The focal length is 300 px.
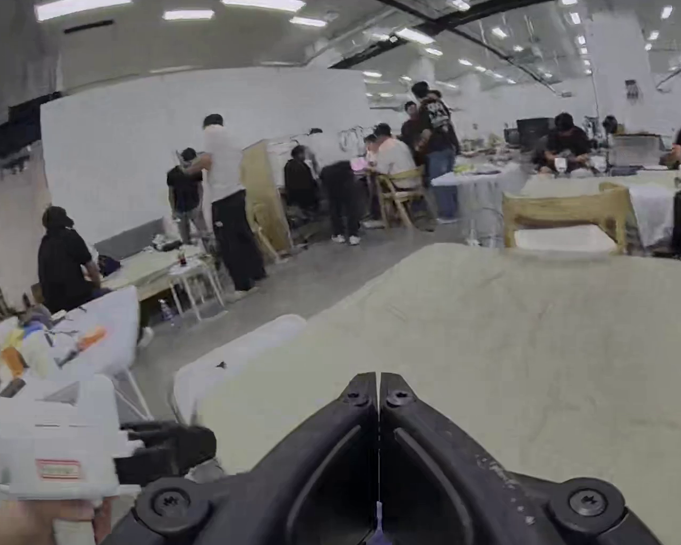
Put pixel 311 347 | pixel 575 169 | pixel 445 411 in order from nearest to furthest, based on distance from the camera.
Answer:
pixel 445 411 → pixel 311 347 → pixel 575 169

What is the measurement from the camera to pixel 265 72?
4.76 meters

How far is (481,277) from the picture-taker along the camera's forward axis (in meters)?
0.93

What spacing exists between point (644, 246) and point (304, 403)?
6.960ft

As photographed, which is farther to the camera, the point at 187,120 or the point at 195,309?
the point at 187,120

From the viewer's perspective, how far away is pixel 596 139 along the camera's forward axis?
3.85 metres

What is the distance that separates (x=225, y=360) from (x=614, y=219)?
171.5 cm

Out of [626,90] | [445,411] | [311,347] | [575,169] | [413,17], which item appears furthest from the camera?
[413,17]

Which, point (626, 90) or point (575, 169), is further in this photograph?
point (626, 90)

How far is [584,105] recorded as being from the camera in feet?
13.85

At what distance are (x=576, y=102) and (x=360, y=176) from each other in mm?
5297

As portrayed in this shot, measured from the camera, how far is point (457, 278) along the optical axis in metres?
0.96

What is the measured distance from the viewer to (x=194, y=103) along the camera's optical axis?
408.5cm

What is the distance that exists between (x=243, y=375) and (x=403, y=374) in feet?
1.40

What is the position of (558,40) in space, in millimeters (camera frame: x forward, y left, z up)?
(3908, -4531, 4970)

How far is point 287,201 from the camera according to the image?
375.3cm

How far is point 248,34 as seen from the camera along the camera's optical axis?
4.07 meters

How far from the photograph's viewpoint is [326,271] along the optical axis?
113.16 inches

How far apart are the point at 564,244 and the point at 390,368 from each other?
982mm

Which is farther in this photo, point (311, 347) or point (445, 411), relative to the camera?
point (311, 347)

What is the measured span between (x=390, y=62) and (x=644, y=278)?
7.69m

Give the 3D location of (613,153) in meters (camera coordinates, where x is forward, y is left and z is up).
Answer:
(3.640, -4.955, 2.111)

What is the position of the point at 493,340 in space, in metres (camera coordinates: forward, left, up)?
(0.635, -0.354, -0.168)
